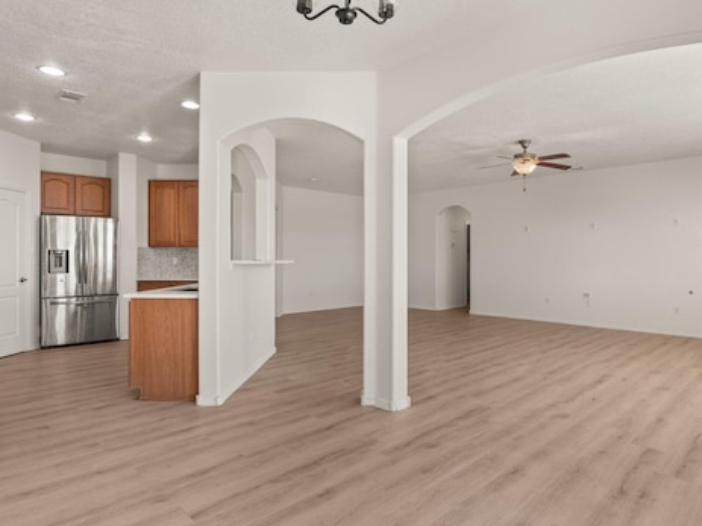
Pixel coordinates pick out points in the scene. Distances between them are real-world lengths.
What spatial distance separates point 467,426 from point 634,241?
19.4 ft

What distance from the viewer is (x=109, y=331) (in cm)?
690

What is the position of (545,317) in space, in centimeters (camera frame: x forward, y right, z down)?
(861, 377, 105)

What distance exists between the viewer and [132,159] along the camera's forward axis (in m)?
6.99

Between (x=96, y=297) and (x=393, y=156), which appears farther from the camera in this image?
(x=96, y=297)

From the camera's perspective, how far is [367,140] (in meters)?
3.78

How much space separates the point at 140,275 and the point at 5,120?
2.83m

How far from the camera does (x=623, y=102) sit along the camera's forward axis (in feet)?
14.5

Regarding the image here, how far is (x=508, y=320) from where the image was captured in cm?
868

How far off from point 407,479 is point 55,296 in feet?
19.4

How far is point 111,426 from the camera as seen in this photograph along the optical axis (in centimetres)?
346

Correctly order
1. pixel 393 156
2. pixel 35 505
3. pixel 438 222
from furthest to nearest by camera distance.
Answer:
1. pixel 438 222
2. pixel 393 156
3. pixel 35 505

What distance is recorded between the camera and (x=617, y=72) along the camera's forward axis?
3.71m

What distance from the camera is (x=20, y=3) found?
287cm

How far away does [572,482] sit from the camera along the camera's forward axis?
2.47m

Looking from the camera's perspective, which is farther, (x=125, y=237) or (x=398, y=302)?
(x=125, y=237)

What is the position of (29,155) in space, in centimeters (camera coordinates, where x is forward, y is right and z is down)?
(624, -426, -144)

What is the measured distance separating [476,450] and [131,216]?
615cm

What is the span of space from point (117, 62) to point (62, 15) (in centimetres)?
70

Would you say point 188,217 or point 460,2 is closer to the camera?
point 460,2

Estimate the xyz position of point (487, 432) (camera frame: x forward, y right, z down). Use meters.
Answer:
(3.18, 0.97, 1.20)

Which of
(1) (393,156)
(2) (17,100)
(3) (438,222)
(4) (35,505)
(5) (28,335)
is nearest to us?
(4) (35,505)

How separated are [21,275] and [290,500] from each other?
565cm
